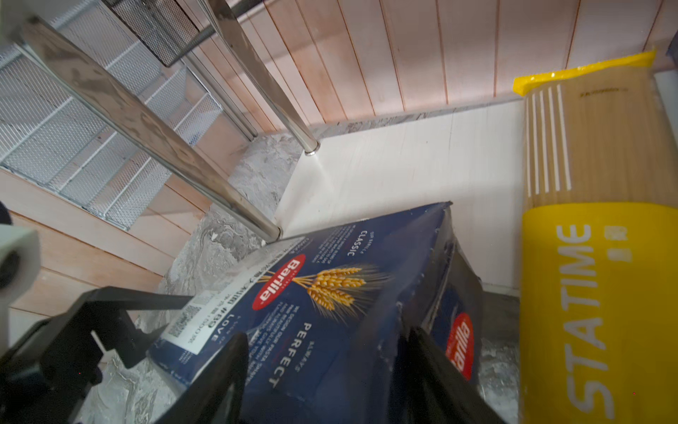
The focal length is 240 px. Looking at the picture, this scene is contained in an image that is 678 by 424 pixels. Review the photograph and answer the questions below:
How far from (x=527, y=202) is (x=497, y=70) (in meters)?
0.28

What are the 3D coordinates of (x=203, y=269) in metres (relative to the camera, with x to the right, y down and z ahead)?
(-0.246, 0.121, 0.492)

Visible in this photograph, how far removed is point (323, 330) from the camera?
104 millimetres

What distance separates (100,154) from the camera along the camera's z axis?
492 millimetres

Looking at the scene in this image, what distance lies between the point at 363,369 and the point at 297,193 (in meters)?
0.30

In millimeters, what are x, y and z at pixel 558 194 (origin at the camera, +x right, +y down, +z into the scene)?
(168, -9, 168)

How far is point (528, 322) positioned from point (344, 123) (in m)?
0.48

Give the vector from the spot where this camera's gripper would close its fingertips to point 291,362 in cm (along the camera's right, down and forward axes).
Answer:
(-1.1, 0.9, 0.3)

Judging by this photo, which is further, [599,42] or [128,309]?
[599,42]

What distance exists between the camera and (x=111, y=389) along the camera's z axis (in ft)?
1.43

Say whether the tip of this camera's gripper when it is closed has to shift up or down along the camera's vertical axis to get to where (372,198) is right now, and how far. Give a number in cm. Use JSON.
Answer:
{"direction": "up", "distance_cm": 6.1}

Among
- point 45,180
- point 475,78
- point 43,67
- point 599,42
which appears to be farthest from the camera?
point 45,180

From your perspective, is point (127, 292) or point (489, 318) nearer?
point (127, 292)

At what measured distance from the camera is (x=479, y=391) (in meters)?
0.20

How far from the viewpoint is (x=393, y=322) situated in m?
0.09

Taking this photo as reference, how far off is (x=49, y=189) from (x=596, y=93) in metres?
0.76

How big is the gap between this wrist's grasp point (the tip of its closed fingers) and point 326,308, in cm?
2.3

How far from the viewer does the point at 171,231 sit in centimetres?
63.0

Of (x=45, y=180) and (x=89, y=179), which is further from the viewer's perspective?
(x=89, y=179)

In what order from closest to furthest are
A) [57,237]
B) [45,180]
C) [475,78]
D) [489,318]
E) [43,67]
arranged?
[43,67]
[489,318]
[475,78]
[45,180]
[57,237]

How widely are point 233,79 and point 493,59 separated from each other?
0.57 m

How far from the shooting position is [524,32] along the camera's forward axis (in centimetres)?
31.2

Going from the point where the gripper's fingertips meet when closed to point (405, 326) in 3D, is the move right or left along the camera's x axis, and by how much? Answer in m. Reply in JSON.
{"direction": "right", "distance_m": 0.033}

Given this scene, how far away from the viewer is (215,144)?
2.284 feet

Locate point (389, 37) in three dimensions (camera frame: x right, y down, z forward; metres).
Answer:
(0.110, -0.260, 0.386)

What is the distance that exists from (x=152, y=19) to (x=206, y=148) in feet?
0.97

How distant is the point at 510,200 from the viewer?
209 millimetres
